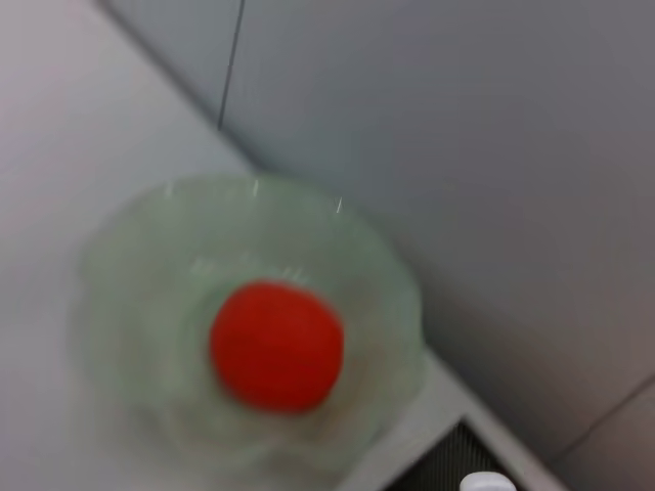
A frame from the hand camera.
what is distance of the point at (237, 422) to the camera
around 38.8 cm
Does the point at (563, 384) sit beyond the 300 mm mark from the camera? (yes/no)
yes
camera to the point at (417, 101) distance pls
around 41.8 cm
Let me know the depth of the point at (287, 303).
around 37.7 cm
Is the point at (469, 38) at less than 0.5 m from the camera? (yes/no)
yes
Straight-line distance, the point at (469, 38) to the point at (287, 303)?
around 19.2 cm
